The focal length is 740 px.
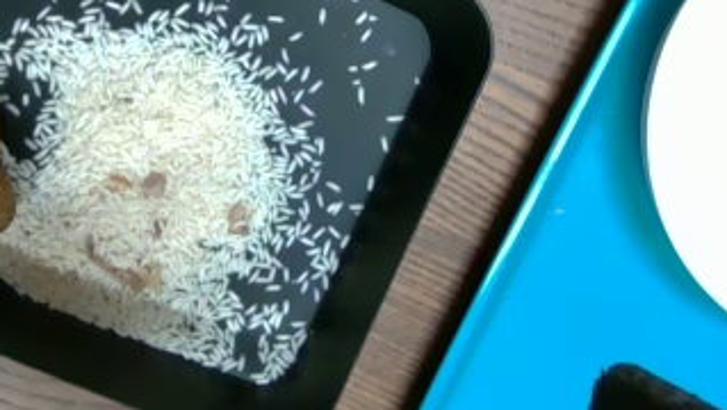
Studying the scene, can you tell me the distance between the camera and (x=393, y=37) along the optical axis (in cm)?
29.7

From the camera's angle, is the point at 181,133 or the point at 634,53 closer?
the point at 181,133

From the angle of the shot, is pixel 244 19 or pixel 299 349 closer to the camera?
pixel 244 19

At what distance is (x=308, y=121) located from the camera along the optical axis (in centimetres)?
29.5

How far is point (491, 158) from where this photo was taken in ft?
1.040

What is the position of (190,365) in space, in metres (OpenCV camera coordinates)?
(-0.072, 0.066, 0.305)

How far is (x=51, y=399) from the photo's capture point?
0.301 meters

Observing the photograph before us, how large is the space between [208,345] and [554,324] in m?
0.145

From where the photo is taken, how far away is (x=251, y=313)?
0.306 metres

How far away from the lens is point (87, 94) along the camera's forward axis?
274 millimetres

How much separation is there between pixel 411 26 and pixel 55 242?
16.6cm

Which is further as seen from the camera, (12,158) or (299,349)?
(299,349)

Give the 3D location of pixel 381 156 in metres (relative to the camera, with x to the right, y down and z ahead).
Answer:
(0.006, -0.020, 0.305)

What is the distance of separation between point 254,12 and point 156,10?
0.126 ft

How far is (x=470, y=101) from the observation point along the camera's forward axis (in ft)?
0.894

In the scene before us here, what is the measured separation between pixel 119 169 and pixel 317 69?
3.46 inches

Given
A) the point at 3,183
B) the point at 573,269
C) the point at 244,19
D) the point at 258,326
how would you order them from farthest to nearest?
the point at 573,269 > the point at 258,326 > the point at 244,19 > the point at 3,183

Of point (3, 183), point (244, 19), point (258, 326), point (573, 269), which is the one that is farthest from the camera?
point (573, 269)

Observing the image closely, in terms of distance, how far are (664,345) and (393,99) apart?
15.8cm

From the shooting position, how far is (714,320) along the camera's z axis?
347mm

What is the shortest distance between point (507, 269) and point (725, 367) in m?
0.107

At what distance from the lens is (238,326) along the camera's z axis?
0.306 metres

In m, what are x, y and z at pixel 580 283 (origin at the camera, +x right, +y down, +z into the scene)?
(0.088, 0.032, 0.332)
